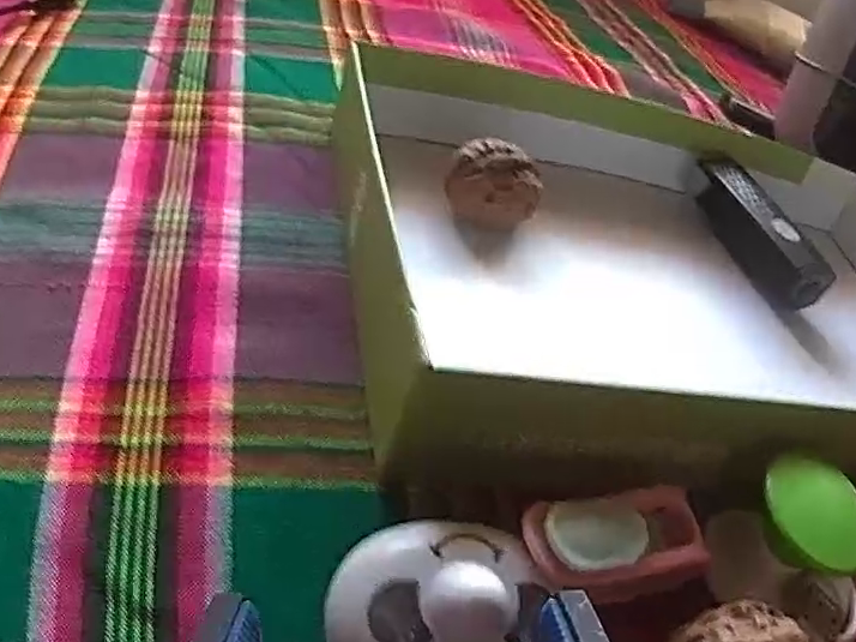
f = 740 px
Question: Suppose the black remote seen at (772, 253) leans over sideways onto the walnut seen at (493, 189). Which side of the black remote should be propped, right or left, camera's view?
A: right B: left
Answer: B

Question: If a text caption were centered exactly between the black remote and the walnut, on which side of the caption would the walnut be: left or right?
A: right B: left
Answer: B

